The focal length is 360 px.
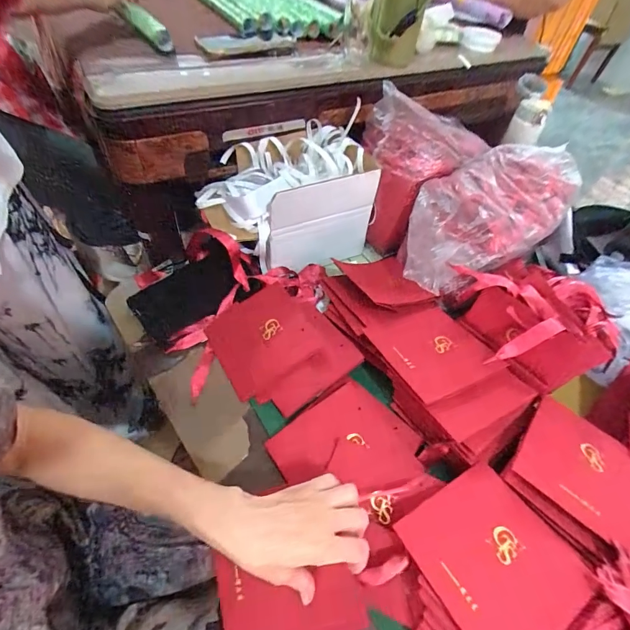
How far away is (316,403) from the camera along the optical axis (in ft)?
1.571

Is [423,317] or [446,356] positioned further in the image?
[423,317]

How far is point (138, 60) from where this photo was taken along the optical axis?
0.554 meters

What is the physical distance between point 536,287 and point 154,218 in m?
0.642

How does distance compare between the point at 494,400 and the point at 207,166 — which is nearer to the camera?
the point at 494,400

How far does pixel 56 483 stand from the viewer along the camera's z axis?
334 mm

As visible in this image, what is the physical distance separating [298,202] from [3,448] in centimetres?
42.6

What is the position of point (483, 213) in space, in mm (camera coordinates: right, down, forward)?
(234, -141, 503)

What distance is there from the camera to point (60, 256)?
0.523 m

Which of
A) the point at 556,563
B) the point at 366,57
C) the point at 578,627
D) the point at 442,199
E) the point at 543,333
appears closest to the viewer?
the point at 578,627

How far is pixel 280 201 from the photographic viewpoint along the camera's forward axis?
51.8 centimetres

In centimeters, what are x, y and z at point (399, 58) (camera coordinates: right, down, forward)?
(14.6, -44.3, 62.6)

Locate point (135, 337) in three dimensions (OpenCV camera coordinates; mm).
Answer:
(-273, 33, 550)

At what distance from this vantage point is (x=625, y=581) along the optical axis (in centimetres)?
33.0

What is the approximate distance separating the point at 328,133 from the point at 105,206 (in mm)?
437

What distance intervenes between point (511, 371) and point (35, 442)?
20.63 inches

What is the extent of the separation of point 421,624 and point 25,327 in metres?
0.593

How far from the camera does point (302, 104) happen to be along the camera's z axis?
22.73 inches

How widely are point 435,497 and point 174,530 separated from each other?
31.4 cm

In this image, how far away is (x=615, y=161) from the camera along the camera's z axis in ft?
6.840

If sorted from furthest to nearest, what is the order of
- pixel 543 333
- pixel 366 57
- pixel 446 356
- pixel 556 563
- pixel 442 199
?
pixel 366 57, pixel 442 199, pixel 446 356, pixel 543 333, pixel 556 563

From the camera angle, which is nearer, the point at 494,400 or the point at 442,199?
the point at 494,400

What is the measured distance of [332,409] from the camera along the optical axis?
18.54 inches
